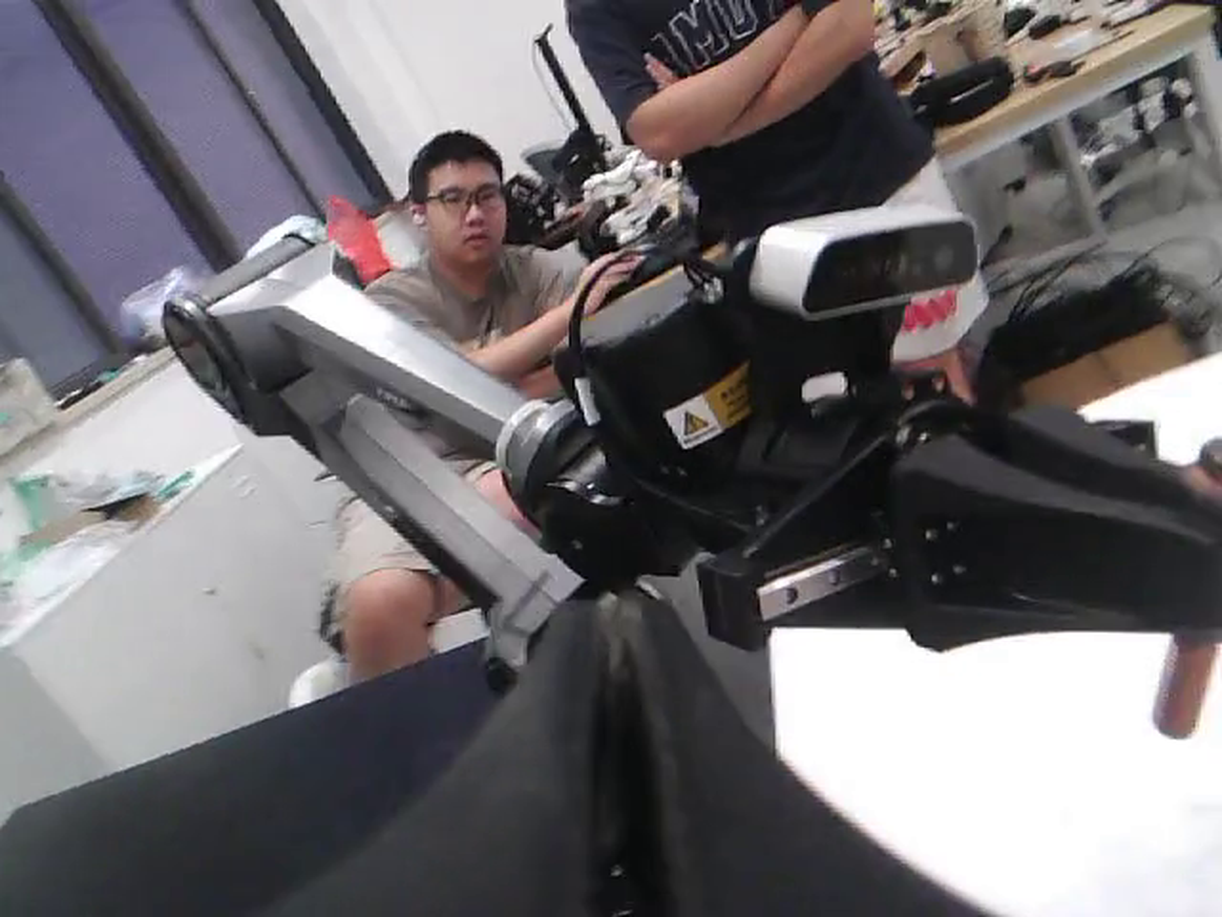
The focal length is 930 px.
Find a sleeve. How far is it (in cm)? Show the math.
Position in the image: (613, 56)
Opposite edges: (586, 68), (636, 40)
Apparent size = √((636 - 586)² + (68 - 40)²) = 57 px
Actual size ≈ 7.7 cm
Depth = focal length · actual size / apparent size = 930 · 7.7 / 57 = 125.6 cm
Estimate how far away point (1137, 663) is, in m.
0.528
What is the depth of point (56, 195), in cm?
292.3
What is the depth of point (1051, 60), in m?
1.741
